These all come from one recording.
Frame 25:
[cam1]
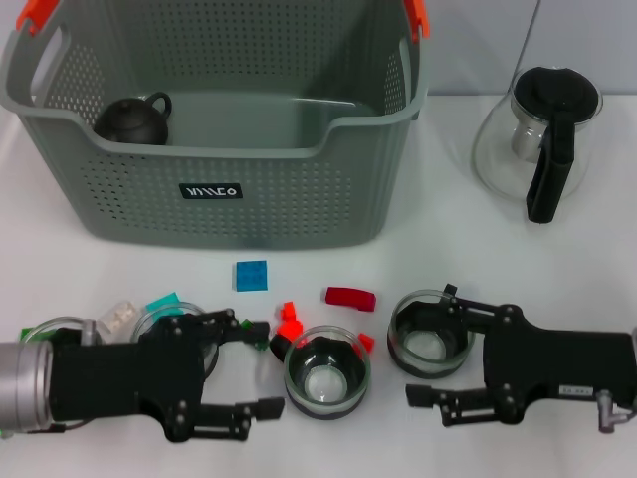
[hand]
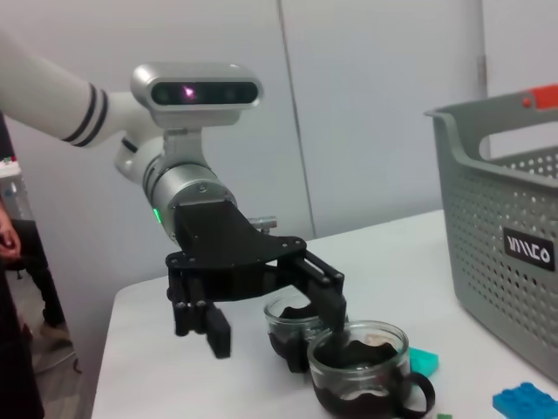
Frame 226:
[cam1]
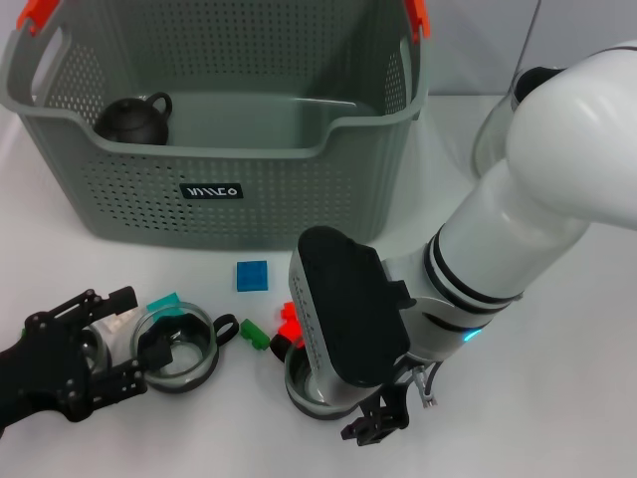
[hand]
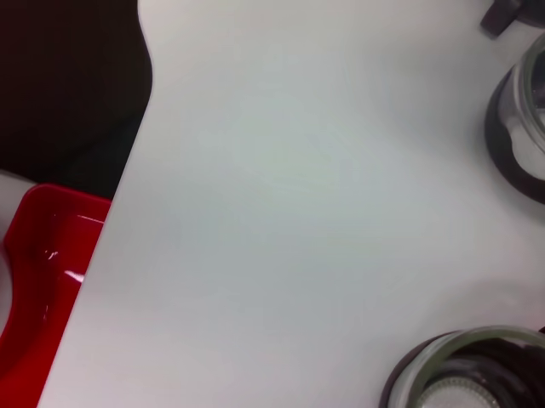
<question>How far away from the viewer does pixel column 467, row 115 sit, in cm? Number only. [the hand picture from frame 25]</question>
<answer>52.2</answer>
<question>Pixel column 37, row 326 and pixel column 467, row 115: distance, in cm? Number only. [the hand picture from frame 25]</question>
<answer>233.5</answer>
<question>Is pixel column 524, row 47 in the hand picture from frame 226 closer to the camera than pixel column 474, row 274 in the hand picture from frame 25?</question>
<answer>Yes</answer>
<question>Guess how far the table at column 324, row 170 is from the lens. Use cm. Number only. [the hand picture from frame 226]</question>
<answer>24.9</answer>
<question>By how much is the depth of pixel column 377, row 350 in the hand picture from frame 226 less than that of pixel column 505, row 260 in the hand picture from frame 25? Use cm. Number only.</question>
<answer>19.2</answer>
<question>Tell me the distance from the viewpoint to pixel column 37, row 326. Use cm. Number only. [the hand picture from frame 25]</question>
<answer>237.7</answer>
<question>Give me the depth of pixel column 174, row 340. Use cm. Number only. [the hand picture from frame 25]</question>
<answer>58.8</answer>
